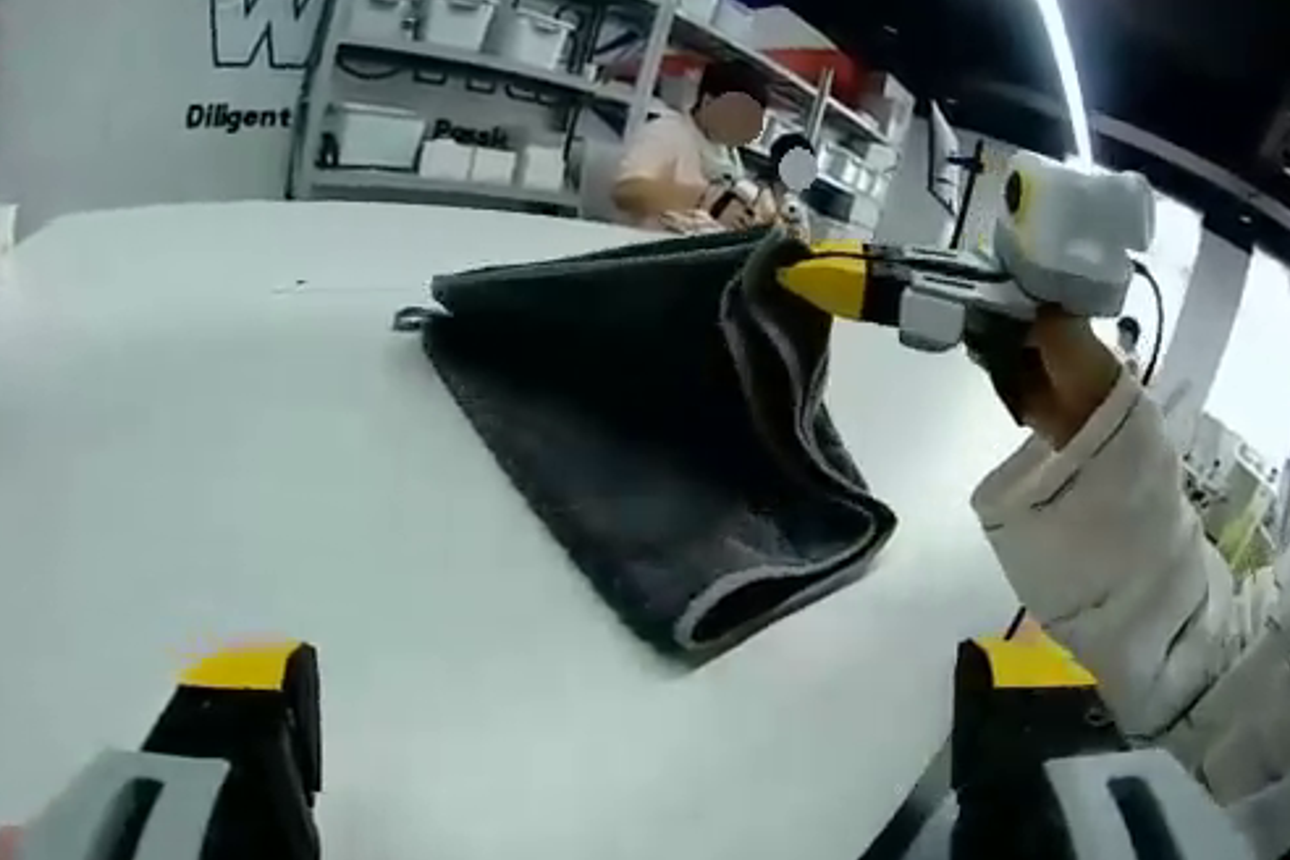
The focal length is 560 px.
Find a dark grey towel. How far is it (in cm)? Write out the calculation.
Position in the image: (641, 381)
Opposite edges: (517, 484), (821, 385)
Apparent size = √((821 − 517)² + (484 − 385)²) = 320 px
True size ≈ 17.6 cm
Depth = focal length × true size / apparent size = 560 × 17.6 / 320 = 30.8 cm
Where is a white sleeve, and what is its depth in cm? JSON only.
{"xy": [1089, 523], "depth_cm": 19.8}
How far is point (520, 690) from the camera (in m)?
0.17
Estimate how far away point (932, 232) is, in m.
4.66
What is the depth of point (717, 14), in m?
2.92
